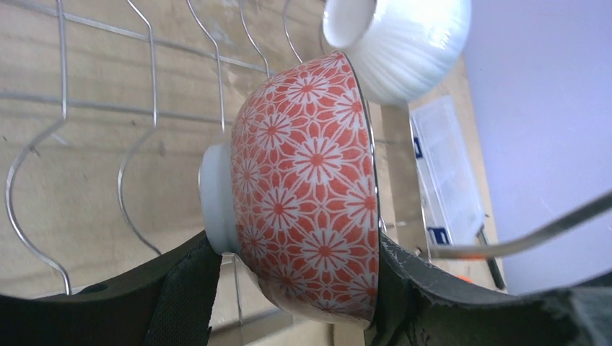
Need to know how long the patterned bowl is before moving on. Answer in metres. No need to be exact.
I make the patterned bowl about 0.08m.
